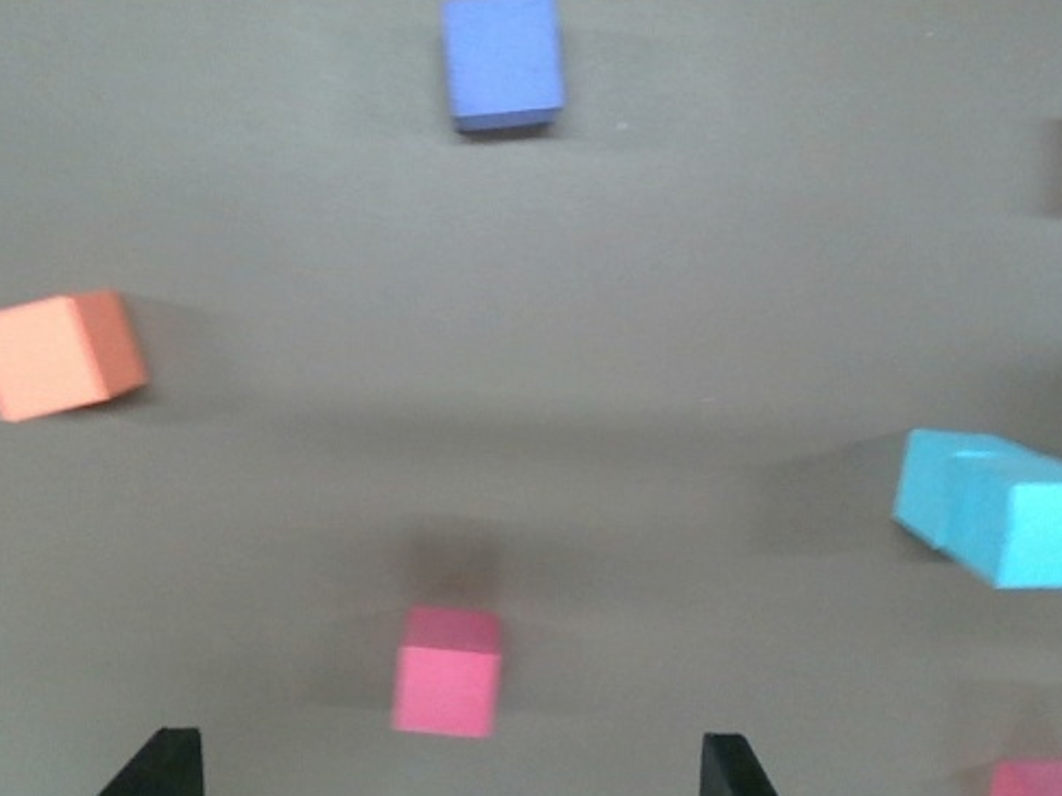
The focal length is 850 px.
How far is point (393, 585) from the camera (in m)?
0.573
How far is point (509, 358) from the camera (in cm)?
53.9
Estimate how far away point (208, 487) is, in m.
0.551
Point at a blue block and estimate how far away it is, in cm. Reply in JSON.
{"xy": [498, 35], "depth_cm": 43.6}
